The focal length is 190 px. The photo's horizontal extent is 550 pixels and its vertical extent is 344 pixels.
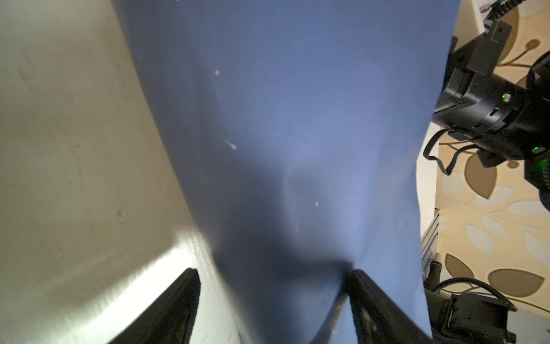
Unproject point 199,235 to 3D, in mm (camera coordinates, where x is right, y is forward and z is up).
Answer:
(-46, 118, -37)

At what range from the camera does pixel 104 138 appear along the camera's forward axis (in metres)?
0.087

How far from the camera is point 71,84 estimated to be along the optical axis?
0.078 m

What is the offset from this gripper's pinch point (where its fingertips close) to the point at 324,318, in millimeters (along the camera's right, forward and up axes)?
(25, 1, -19)

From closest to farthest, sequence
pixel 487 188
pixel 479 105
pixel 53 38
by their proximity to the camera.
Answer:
1. pixel 53 38
2. pixel 479 105
3. pixel 487 188

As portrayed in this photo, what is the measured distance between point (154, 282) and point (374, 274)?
0.123 metres

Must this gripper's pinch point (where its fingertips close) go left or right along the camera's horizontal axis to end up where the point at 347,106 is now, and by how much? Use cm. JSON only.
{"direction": "right", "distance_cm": 2.4}

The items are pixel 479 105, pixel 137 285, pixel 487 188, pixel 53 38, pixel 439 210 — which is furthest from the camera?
pixel 439 210

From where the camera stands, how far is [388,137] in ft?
0.258

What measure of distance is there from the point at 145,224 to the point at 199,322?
0.073 m

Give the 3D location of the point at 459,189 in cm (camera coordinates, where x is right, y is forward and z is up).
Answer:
(50.9, 52.6, -4.6)

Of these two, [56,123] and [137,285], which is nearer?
[56,123]

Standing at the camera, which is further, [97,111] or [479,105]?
[479,105]

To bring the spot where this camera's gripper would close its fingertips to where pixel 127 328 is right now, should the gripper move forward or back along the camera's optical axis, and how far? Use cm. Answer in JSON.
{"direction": "back", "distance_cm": 3.4}

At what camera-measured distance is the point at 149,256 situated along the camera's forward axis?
103 mm

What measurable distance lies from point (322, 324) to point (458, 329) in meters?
0.377

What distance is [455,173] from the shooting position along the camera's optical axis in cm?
52.4

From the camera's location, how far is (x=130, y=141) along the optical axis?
0.303 feet

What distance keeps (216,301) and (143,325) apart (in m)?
0.078

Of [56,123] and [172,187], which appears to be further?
[172,187]

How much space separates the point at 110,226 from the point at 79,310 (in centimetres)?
3.7

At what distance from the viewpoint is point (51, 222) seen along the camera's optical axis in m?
0.079

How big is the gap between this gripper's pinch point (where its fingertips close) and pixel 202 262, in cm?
5.3

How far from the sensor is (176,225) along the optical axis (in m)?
0.110

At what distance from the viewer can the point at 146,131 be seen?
0.313ft

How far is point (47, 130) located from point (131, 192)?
0.037m

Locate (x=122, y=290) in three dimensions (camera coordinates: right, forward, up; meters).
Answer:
(-0.077, 0.097, -0.056)
